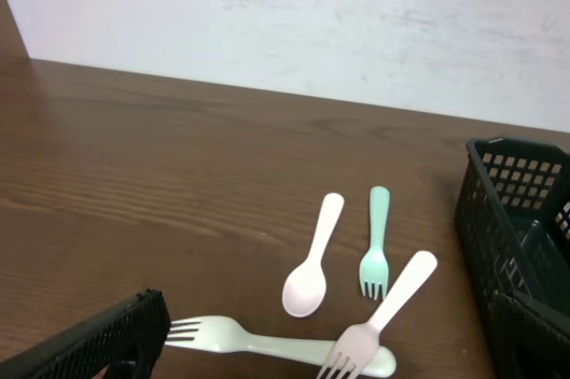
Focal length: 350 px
The dark basket seen at 562,243 — left of the gripper or not? Yes or no? No
To grab the green fork, do I steer left or right? Right
So is the white spoon seen at 306,283 left of the fingers, or right of them? Left
Ignoring left-right and up-down, how far ahead of the fingers along the gripper's axis is the green fork? 18 centimeters
